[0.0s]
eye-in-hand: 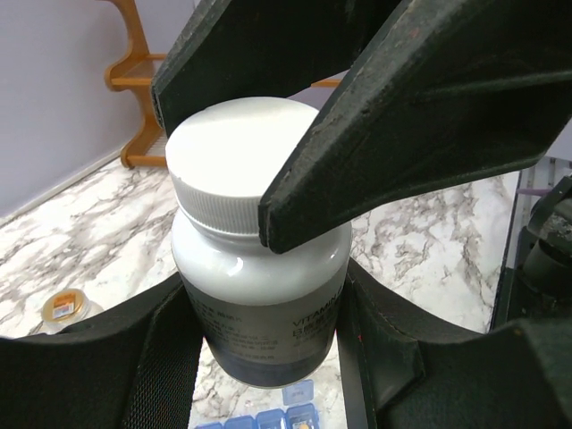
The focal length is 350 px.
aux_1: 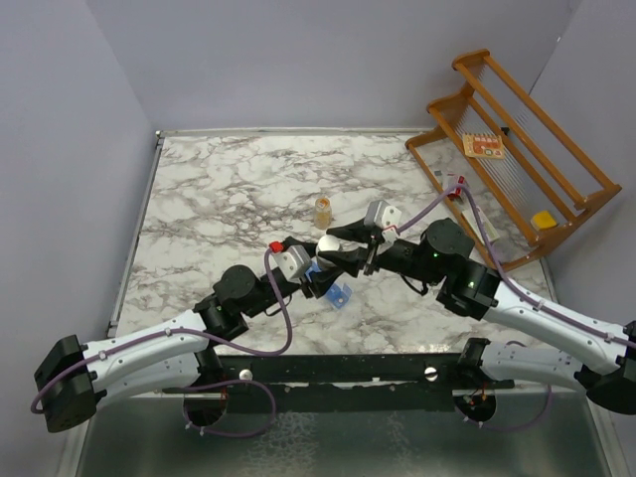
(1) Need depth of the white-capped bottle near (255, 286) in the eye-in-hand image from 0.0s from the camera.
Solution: Approximately 0.082 meters
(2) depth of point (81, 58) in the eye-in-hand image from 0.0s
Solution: Approximately 0.618 meters
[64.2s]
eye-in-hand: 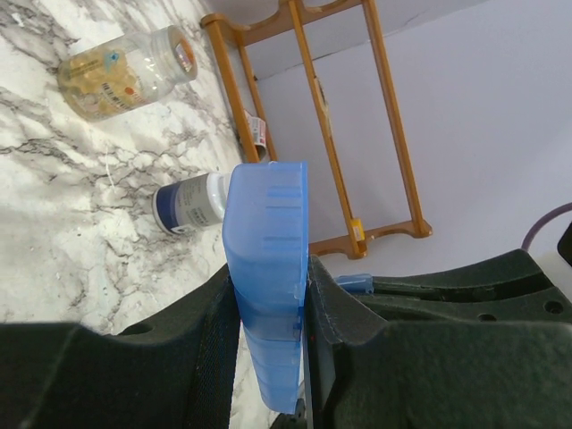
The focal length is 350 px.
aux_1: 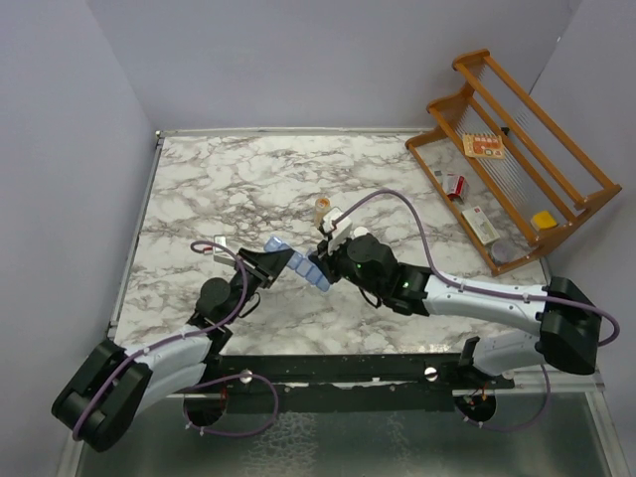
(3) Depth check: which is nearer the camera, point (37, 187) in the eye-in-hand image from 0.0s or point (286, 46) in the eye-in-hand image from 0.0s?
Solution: Point (286, 46) in the eye-in-hand image from 0.0s
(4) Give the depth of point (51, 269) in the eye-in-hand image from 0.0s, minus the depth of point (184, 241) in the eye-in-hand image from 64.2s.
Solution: 0.110 meters
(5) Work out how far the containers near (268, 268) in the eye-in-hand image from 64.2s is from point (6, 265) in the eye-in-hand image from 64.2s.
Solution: Approximately 0.183 meters
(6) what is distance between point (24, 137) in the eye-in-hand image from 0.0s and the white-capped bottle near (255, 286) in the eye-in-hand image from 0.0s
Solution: Approximately 0.684 meters
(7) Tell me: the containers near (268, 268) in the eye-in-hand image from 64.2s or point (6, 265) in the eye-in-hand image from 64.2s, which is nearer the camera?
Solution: The containers near (268, 268) in the eye-in-hand image from 64.2s
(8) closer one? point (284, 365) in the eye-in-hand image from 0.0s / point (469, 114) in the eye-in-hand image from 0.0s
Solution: Point (469, 114) in the eye-in-hand image from 0.0s
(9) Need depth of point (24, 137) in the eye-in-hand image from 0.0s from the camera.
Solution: Approximately 0.584 meters
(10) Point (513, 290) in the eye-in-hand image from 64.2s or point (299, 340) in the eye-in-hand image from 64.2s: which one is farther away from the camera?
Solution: Point (513, 290) in the eye-in-hand image from 64.2s
